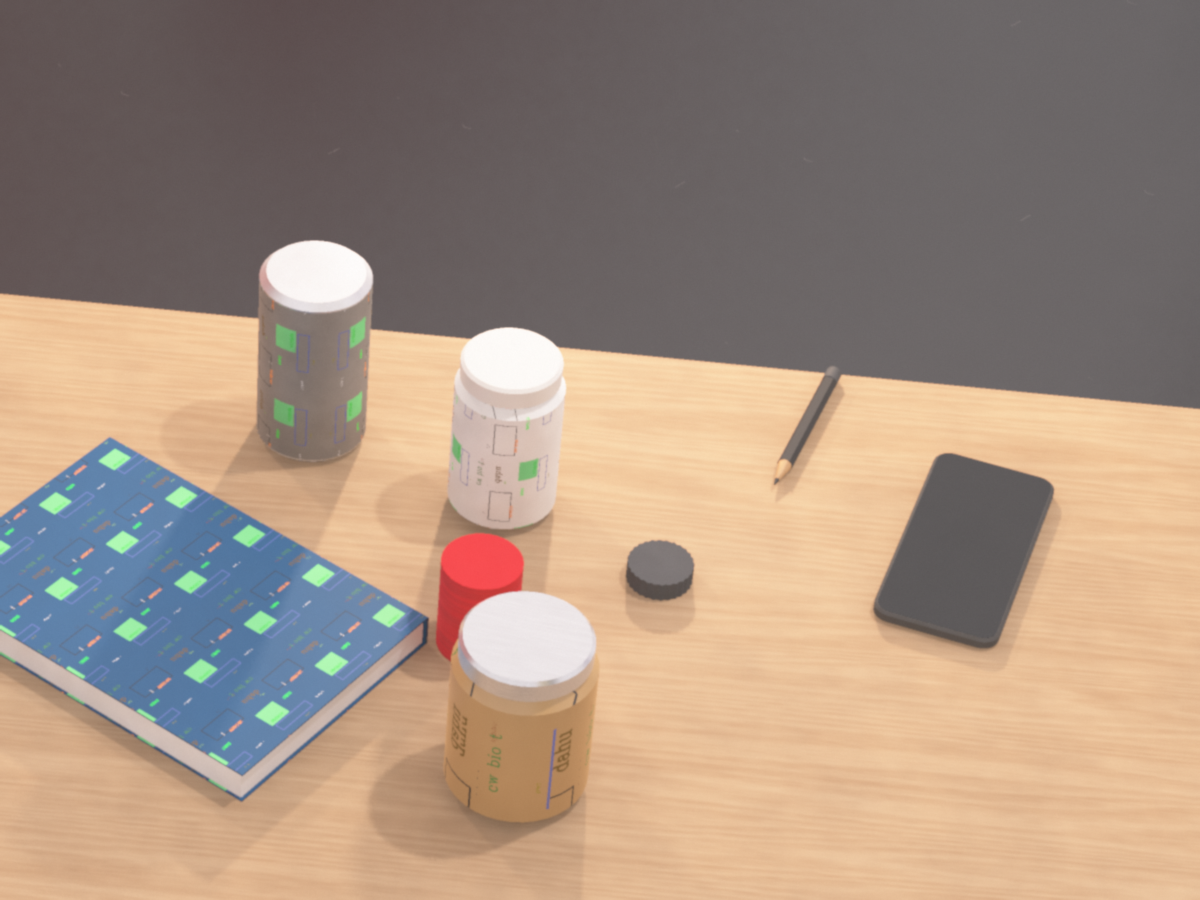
**Please estimate how far the jar at <506, 429> lies from the pencil at <807, 422>. Give it in m. No need to be exact.**
about 0.2 m

**Please estimate how far the surface at <82, 787> lies from the can at <313, 350>. Give it in m. No need to be exact.**
about 0.3 m

**Please estimate how far the surface at <388, 325> lies from the surface at <1043, 382>. Give it in m. No need to be exact.**
about 0.7 m

**Please estimate how far the surface at <454, 421> lies from the surface at <492, 320>. Give it in m. No need to be exact.**
about 1.6 m

**Please estimate how far the surface at <251, 301> lies from the surface at <171, 581>. Give it in m. No need to be exact.**
about 1.6 m

**distance camera the jar at <506, 429>
Give it in m. No need to be exact.**
about 2.1 m

**From where the camera is, is the surface at <251, 301> the more distant one compared to the pencil at <807, 422>? Reply YES or NO.**
YES

**Of the can at <313, 350> and the surface at <492, 320>, which has the smaller depth?**
the can at <313, 350>

